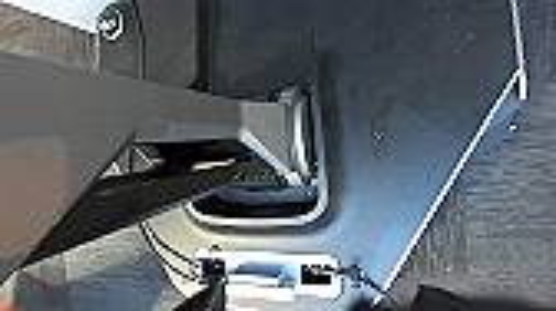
The camera is separated from the spot at pixel x=425, y=210 by 35 cm.
Seen from the camera, the spot at pixel x=18, y=110 lies at a depth of 10 cm.
The z-distance from the camera to the spot at pixel x=34, y=173 is 10 cm.
In the comparison between the spot at pixel x=266, y=296 and the spot at pixel x=107, y=140, the closer to the camera is the spot at pixel x=107, y=140.
The range from the camera to the spot at pixel x=325, y=77 is 39 cm.
The range from the camera to the spot at pixel x=44, y=100 is 10 cm.
Straight-line distance, the spot at pixel x=266, y=296 to the spot at pixel x=325, y=77: 30 cm.
